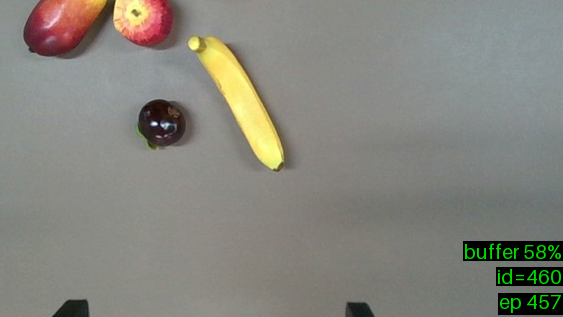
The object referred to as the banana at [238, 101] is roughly 18.0 cm long.
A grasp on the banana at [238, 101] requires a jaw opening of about 3.9 cm.
